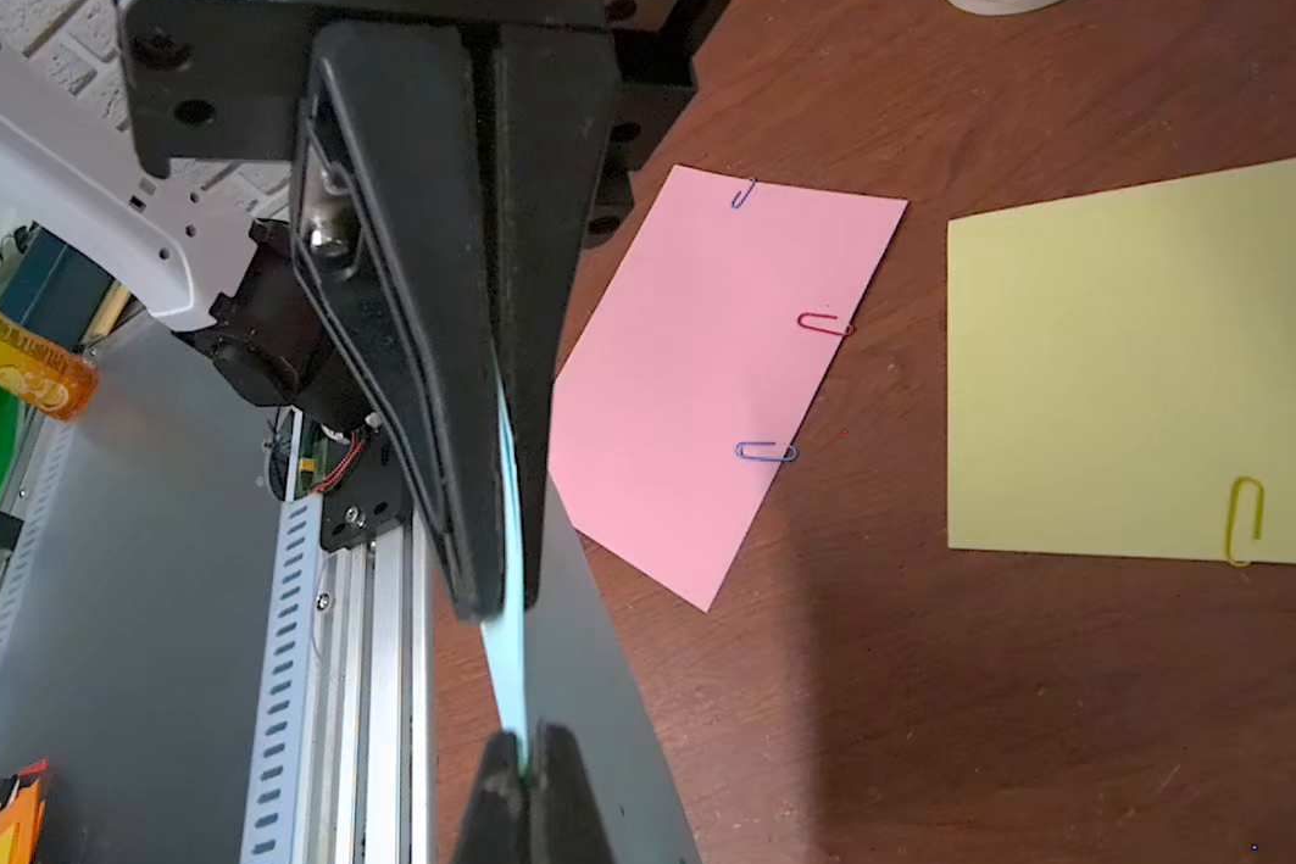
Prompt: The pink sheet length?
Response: 20.5 centimeters or so.

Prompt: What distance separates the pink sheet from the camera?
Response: Somewhere near 42.8 centimeters.

